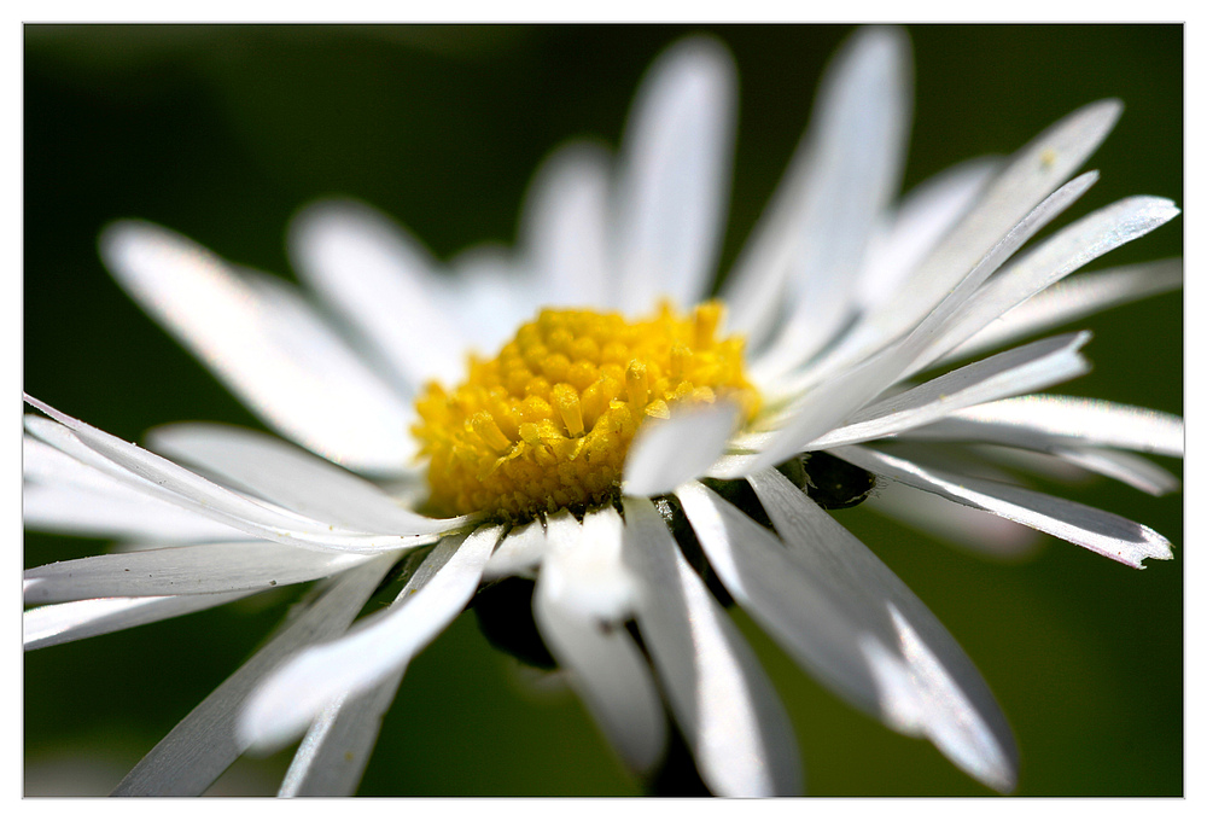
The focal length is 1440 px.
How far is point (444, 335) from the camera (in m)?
0.05
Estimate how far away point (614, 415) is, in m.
0.03
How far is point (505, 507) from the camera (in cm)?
3.3
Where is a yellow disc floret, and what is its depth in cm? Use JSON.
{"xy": [569, 408], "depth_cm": 3.4}
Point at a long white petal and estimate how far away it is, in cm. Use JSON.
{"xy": [203, 489], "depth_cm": 2.9}
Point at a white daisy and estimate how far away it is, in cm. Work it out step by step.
Position in the image: (616, 435)
Opposite edges: (33, 570), (1173, 283)
Size in pixels = sqrt((1173 - 33)^2 + (570 - 283)^2) = 1176 px
True size: about 2.7 cm
Depth = focal length * true size / size in pixels = 1440 * 2.7 / 1176 = 3.3 cm
